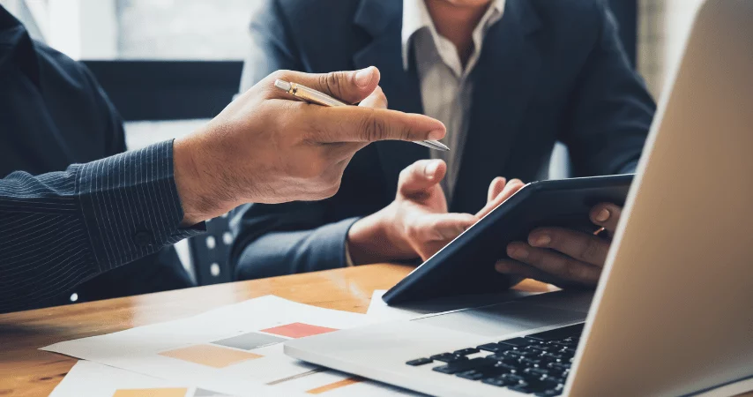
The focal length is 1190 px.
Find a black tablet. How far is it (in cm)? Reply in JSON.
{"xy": [503, 230], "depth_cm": 88.8}
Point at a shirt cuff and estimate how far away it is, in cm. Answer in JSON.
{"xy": [131, 205], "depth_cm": 94.3}
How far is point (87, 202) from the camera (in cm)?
93.7
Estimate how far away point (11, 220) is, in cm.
91.8
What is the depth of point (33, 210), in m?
0.92
